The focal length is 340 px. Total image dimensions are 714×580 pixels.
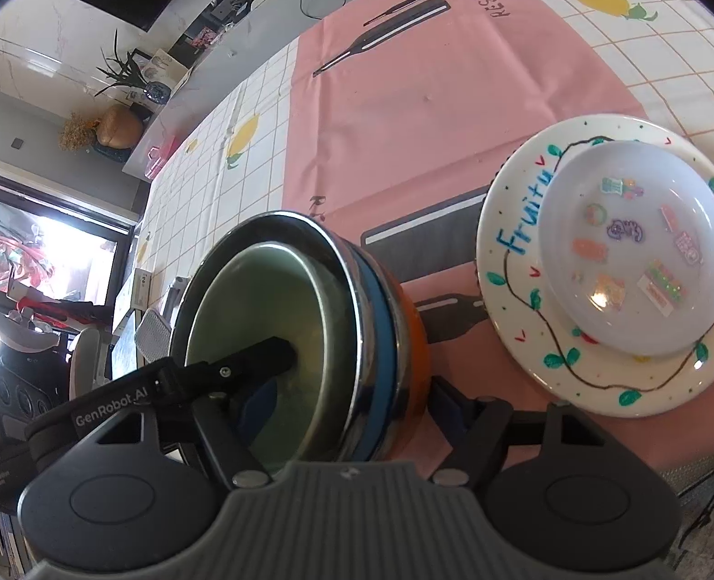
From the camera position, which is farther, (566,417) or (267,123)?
(267,123)

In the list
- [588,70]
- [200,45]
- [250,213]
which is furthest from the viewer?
[200,45]

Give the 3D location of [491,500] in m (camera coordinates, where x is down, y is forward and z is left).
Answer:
(0.036, 0.047, -0.024)

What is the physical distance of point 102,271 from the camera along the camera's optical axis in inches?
94.86

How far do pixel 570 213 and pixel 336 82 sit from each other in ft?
0.914

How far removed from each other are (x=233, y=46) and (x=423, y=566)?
1920mm

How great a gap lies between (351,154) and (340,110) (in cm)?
6.5

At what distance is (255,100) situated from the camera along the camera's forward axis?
423 mm

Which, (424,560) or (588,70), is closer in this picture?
(424,560)

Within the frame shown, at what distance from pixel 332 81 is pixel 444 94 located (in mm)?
149

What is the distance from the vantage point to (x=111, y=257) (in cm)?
228.3

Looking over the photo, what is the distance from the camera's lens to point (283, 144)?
334mm

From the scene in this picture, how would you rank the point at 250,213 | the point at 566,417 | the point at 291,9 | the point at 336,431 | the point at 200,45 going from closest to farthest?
the point at 566,417, the point at 336,431, the point at 250,213, the point at 291,9, the point at 200,45

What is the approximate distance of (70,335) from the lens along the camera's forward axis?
3.477 feet

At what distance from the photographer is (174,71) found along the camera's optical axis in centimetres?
151.8

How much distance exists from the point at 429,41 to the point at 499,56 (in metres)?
0.081

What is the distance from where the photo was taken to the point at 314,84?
333 mm

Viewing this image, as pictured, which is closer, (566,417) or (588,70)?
(566,417)

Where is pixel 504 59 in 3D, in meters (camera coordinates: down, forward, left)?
(-0.174, 0.194, -0.111)

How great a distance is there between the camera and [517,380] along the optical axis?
148 mm

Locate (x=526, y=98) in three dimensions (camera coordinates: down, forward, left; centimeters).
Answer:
(-12.7, 17.8, -11.2)

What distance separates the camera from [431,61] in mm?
237

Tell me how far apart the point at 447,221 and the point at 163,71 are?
2202 mm
